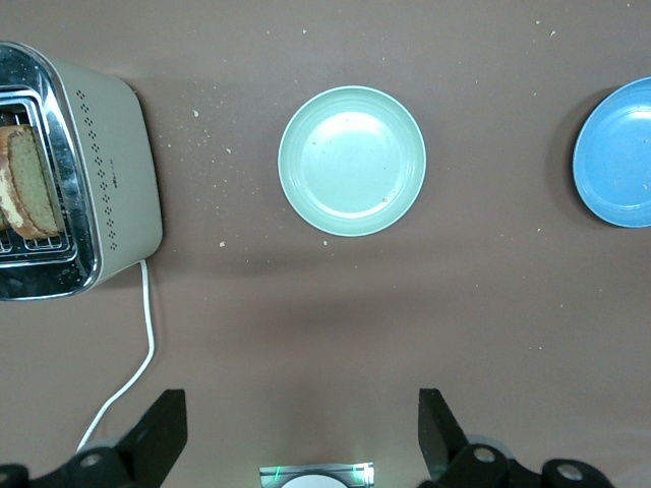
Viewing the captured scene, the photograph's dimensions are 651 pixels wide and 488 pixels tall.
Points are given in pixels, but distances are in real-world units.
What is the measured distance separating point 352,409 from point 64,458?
49.8 cm

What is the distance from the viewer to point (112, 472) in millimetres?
98

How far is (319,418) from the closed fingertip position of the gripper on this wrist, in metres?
0.531

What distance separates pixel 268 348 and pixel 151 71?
0.429m

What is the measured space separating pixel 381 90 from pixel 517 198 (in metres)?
0.246

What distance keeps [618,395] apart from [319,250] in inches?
21.43

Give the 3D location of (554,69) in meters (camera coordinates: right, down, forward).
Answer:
(0.302, -0.239, 0.522)

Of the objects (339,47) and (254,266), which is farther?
(254,266)

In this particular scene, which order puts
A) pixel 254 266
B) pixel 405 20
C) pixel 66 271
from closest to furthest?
pixel 66 271
pixel 405 20
pixel 254 266

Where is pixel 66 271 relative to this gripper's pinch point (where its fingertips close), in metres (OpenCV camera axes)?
(-0.260, -0.038, 0.238)

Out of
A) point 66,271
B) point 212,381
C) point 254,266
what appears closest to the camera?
point 66,271

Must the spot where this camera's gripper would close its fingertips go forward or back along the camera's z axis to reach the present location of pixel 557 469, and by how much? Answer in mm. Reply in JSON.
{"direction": "back", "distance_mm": 68}

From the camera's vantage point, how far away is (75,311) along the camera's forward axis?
0.604 metres

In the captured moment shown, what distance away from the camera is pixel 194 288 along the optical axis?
595 millimetres

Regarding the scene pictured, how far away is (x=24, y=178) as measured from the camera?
351mm

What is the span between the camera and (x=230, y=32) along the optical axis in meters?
0.512

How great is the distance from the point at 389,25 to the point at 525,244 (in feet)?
1.183

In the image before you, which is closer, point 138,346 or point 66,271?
point 66,271

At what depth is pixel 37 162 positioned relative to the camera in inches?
14.45

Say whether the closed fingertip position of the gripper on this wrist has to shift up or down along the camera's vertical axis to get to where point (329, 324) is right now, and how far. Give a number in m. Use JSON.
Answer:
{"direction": "down", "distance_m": 0.056}

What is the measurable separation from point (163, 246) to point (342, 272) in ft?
0.877

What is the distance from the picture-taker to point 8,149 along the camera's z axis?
1.101 feet

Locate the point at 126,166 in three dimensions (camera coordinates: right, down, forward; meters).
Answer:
(-0.239, -0.097, 0.463)

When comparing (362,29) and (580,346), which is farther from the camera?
(580,346)

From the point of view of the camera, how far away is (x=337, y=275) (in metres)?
0.590

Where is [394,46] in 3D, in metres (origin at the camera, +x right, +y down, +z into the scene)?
(0.086, -0.266, 0.516)

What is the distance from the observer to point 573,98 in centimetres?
52.9
